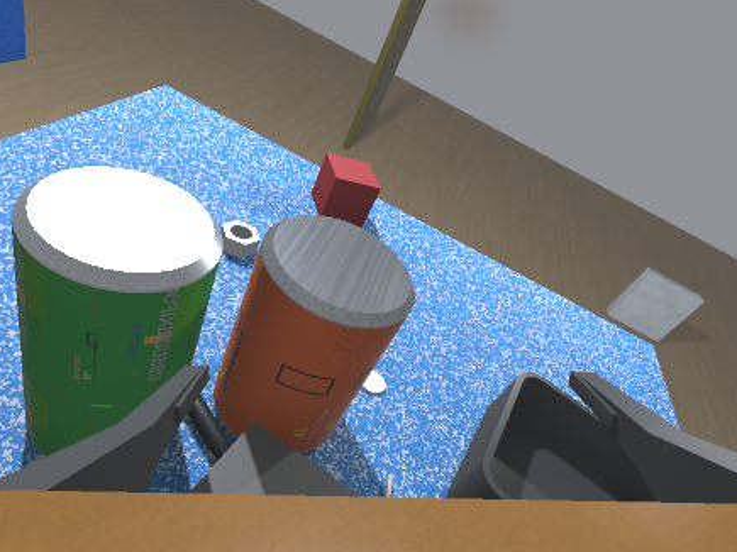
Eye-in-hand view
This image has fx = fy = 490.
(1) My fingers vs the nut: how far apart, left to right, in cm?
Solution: Left 9.8 cm
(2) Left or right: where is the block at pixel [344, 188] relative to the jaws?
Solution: Left
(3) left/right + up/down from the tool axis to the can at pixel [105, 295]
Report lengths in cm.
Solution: Left 8.5 cm, up 2.0 cm
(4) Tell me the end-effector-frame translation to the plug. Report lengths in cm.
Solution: Left 8.4 cm, down 7.1 cm, forward 8.8 cm
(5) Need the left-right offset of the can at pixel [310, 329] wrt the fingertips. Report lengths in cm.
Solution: Left 2.8 cm
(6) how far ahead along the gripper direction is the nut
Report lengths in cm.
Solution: 23.0 cm
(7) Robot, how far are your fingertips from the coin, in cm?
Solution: 18.8 cm
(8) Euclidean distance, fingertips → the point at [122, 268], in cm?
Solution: 8.7 cm
